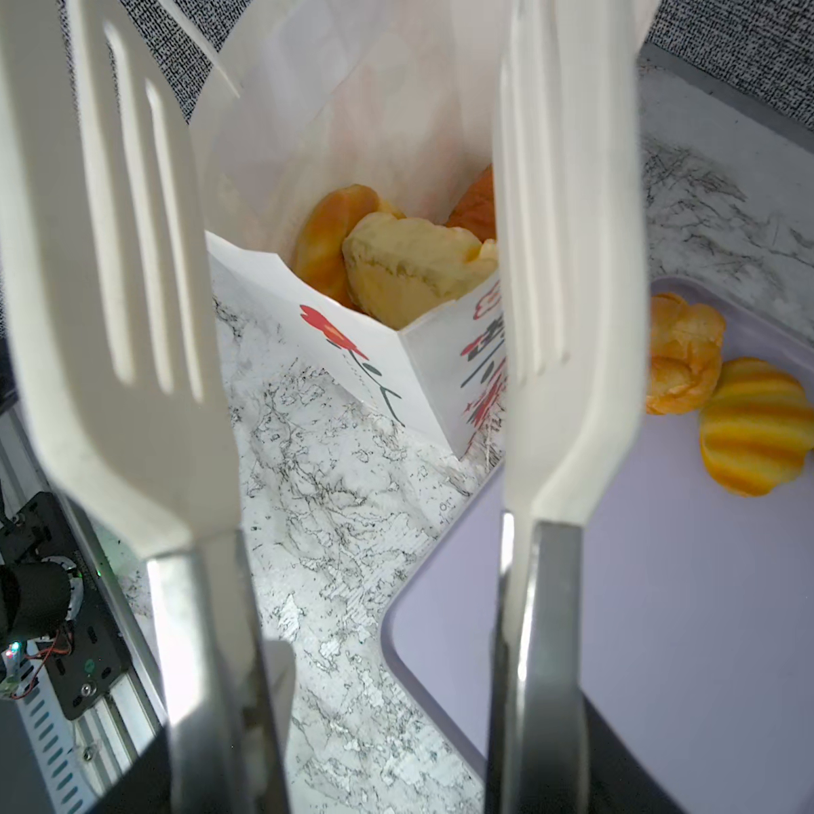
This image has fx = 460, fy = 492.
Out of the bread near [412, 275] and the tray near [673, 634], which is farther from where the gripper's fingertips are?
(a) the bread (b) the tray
b
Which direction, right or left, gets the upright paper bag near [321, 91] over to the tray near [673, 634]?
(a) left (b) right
b
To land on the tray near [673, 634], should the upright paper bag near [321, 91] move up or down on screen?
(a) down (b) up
a
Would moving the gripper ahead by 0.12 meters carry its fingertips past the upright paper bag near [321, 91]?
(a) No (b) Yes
a
